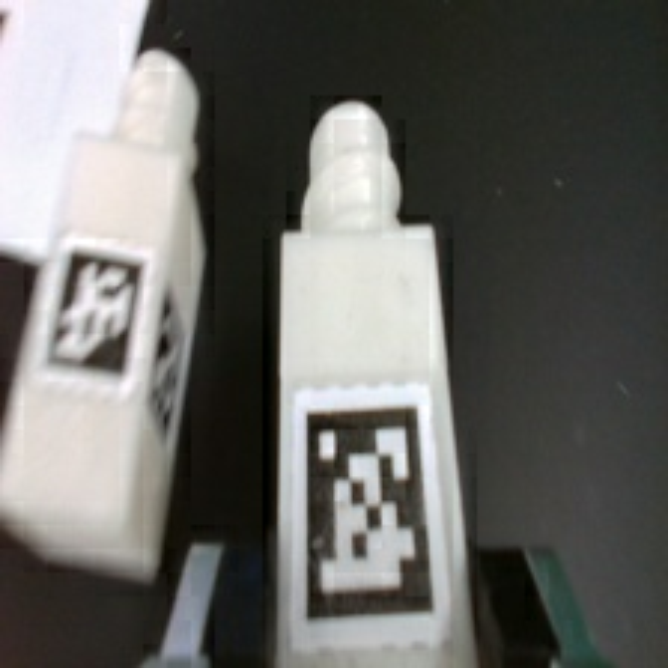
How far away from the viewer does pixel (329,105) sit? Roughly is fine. Looks like 180 millimetres.
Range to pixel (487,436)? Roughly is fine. 151 millimetres.
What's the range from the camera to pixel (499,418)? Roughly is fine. I'd estimate 153 millimetres.
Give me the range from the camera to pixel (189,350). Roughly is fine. I'd say 147 millimetres.
